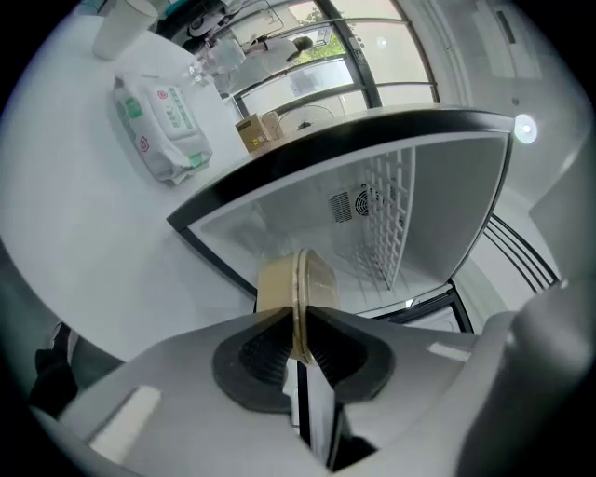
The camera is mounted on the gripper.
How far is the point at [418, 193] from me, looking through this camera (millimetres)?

292

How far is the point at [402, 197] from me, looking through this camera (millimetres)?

168

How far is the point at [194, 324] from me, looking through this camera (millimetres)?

144

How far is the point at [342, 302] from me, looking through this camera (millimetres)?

359

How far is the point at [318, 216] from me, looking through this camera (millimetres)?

376

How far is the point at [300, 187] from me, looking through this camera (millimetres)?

318

